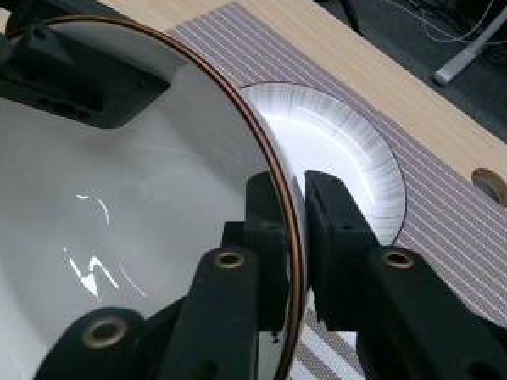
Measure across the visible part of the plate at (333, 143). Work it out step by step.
Real size ≈ 16.9 cm
Edges: (243, 91), (405, 202)
Size in pixels = √((405 − 243)² + (202 − 91)²) = 196 px
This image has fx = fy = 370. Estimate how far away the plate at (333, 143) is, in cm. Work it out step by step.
Distance from the camera = focal length × real size ÷ size in pixels = 370 × 16.9 ÷ 196 = 31.9 cm
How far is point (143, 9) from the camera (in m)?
0.397
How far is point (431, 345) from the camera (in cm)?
4.8
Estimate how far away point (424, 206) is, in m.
0.352
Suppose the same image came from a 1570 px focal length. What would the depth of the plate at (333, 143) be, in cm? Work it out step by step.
Distance from the camera = focal length × real size ÷ size in pixels = 1570 × 16.9 ÷ 196 = 135.4 cm
